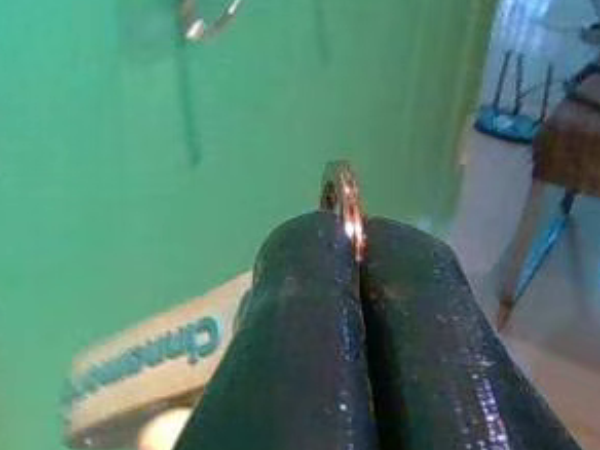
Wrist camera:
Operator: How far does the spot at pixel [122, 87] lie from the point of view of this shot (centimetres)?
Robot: 26.1 centimetres
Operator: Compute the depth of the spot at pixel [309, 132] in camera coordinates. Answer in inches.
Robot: 16.1 inches
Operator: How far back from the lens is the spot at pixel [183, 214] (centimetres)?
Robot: 32.1 centimetres
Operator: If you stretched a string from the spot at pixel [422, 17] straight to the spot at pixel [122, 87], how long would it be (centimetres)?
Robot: 30.7 centimetres
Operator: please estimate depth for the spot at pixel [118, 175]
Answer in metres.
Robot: 0.273 metres
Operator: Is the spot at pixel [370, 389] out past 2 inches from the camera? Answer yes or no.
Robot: Yes
